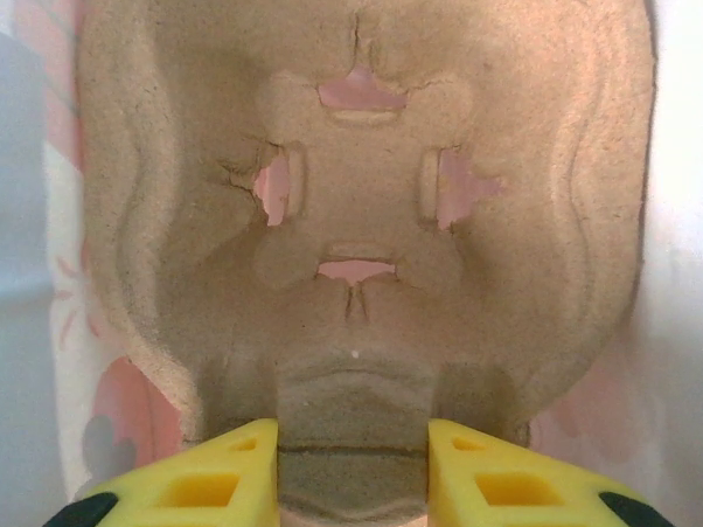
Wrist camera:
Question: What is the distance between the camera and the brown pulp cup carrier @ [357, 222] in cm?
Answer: 11.8 centimetres

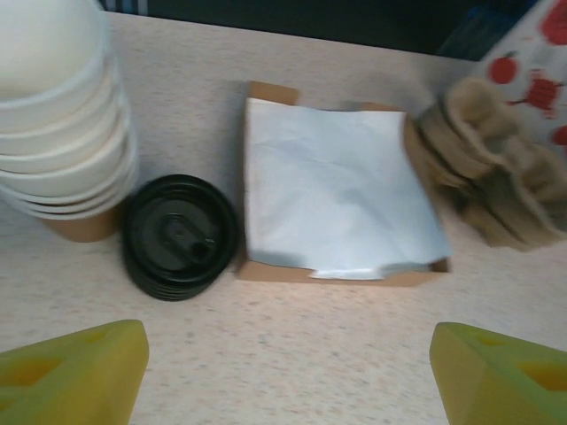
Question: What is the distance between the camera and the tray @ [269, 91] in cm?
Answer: 39.0 centimetres

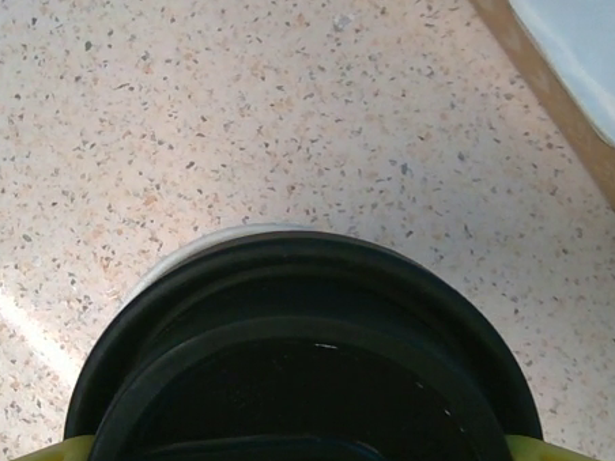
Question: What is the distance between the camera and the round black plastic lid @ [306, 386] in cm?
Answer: 7.7 centimetres

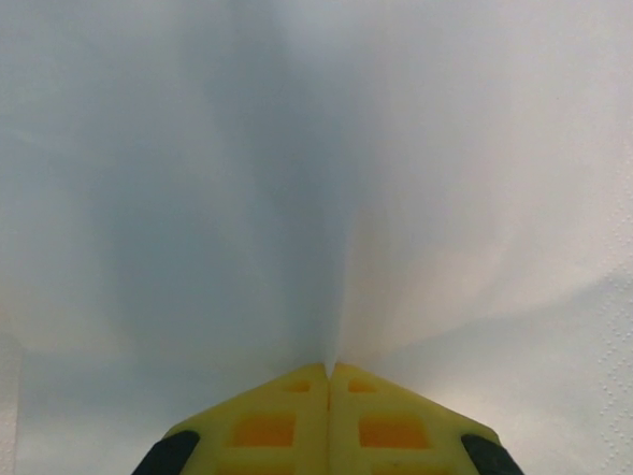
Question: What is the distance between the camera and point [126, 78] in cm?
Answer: 9.4 centimetres

